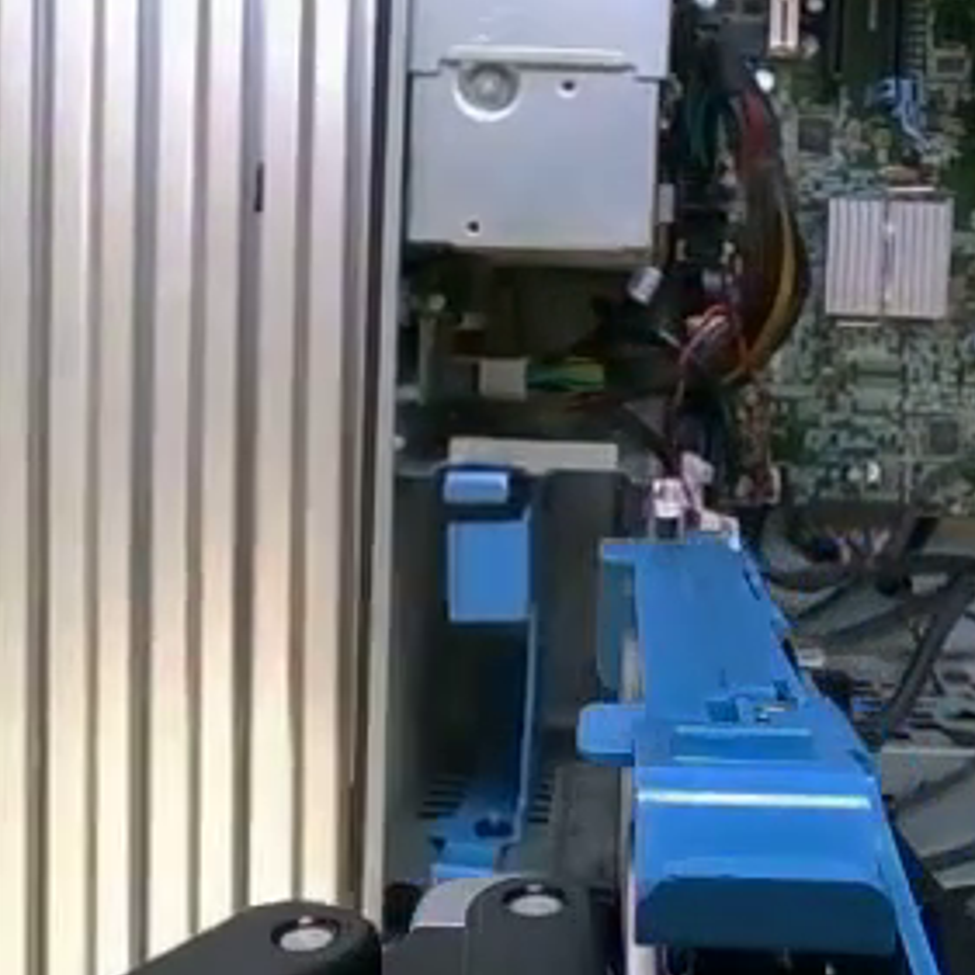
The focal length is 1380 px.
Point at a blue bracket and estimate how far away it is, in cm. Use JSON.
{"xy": [761, 820], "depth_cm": 10.6}
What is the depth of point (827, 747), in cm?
11.9
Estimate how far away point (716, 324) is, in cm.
45.2
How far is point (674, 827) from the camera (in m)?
0.10
